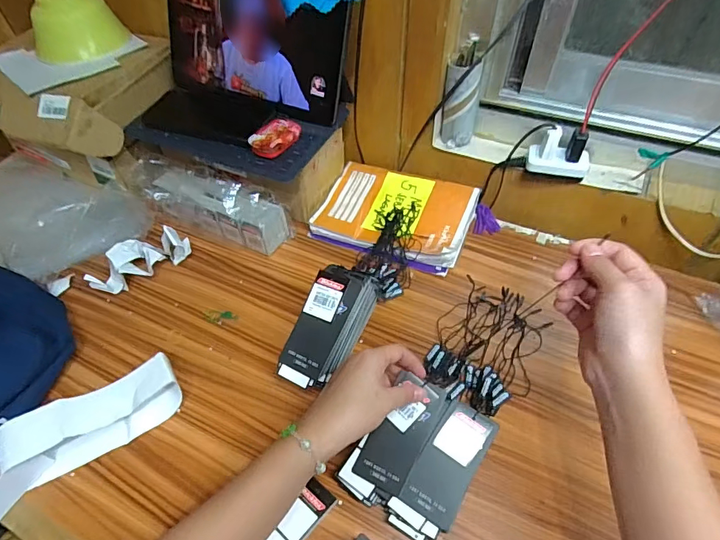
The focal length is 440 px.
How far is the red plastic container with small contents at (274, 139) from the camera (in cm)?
55.4
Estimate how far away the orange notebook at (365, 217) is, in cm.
61.6
